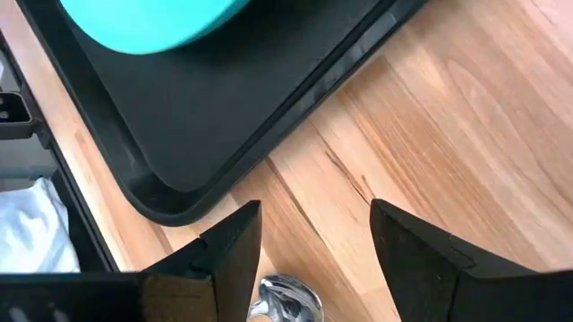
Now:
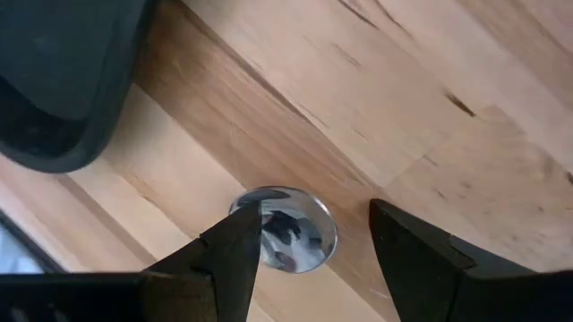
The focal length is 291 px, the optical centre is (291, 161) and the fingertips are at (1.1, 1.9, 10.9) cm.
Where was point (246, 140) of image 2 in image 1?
[282, 239]
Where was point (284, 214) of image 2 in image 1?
[294, 299]
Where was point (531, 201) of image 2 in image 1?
out of view
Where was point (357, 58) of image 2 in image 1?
[356, 216]
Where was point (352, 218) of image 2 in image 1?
[337, 310]
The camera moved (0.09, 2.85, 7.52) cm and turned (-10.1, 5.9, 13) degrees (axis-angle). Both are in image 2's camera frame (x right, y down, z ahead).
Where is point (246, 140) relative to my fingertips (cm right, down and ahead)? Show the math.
In image 1: (282, 239)
Lens distortion: small
Corrected for the turn = (282, 239) rotated by (10.1, -5.9, -13) degrees = (264, 190)
Disparity in y = 190 - 140 = 50 px
Pixels from centre = 190 - 161 = 29 px
Depth = (focal length · move down - pixels from centre · move ahead) / disparity = (291 · 2.85 - 29 · 7.52) / 50 = (829.35 - 218.08) / 50 = 611.27 / 50 = 12.2 cm
Right of the camera = (x - centre x) · depth / focal length = (246 - 291) · 12.2 / 291 = -1.9 cm
Down from the camera = (y - centre y) · depth / focal length = (140 - 161) · 12.2 / 291 = -0.9 cm
Offset = (right, down, depth) - fingertips = (-1.9, -0.9, 12.2) - (1.1, 1.9, 10.9) = (-3.0, -2.8, 1.3) cm
Between the fingers? no
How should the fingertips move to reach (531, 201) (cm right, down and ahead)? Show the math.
In image 1: out of view, so can't triangulate
Estimated depth ≈ 9.2 cm
Right of the camera = (x - centre x) · depth / focal length = (531 - 291) · 9.2 / 291 = 7.6 cm
Down from the camera = (y - centre y) · depth / focal length = (201 - 161) · 9.2 / 291 = 1.3 cm
Offset = (right, down, depth) - fingertips = (7.6, 1.3, 9.2) - (1.1, 1.9, 10.9) = (6.5, -0.6, -1.7) cm
Between the fingers? no
